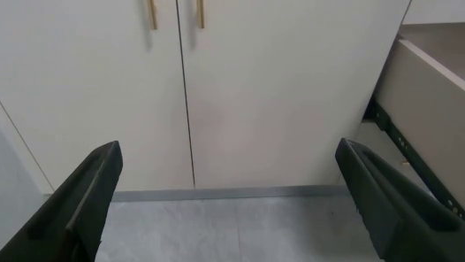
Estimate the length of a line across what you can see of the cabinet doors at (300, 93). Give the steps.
Real size ~ 41.0 cm
Edges: (186, 93), (370, 93)
Apparent size = 370 - 186 = 184 px
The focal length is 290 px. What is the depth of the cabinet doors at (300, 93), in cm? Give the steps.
Distance = focal length * real size / apparent size = 290 * 41.0 / 184 = 64.6 cm
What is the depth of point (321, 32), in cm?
52.9
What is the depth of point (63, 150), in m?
0.69
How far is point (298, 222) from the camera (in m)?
0.88
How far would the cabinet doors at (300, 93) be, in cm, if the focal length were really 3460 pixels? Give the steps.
Distance = focal length * real size / apparent size = 3460 * 41.0 / 184 = 771.0 cm
